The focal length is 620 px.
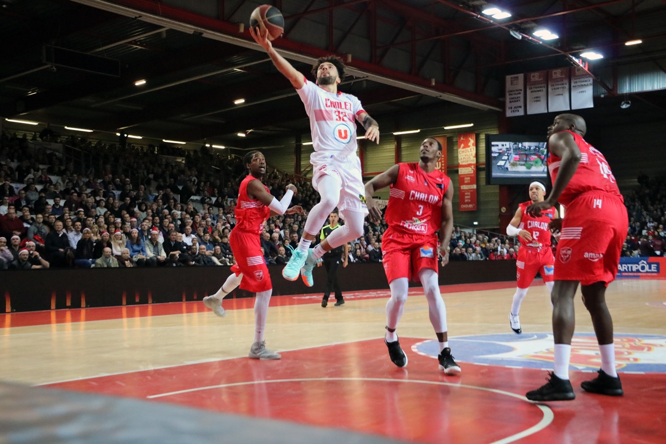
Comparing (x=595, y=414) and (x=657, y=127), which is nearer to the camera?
(x=595, y=414)

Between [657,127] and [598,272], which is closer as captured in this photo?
[598,272]

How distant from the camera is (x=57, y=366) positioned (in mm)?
6242

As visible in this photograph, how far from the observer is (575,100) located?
85.9ft

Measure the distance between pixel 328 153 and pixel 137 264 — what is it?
9.88m

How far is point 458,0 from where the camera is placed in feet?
55.2

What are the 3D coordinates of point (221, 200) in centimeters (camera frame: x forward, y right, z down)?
(2373, -428, -83)

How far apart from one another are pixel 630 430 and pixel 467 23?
969 inches

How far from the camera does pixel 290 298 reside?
53.6 feet

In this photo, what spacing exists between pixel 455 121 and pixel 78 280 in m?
24.2

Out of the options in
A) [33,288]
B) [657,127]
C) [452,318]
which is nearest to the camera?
[452,318]

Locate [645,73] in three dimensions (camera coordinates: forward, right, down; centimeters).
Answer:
(2688, 1362, -647)

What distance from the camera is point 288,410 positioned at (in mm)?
4262

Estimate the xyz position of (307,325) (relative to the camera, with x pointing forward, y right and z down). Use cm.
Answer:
(987, -40, 167)

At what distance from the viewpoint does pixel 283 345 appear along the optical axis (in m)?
7.71

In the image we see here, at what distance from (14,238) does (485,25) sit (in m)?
18.3

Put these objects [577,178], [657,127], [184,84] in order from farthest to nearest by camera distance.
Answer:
1. [657,127]
2. [184,84]
3. [577,178]

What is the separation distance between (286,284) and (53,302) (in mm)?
6561

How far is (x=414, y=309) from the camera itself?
1272cm

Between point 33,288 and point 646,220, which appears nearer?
point 33,288

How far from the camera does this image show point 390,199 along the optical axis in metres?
6.36

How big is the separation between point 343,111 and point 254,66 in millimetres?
19798

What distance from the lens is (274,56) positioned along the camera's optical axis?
5598mm
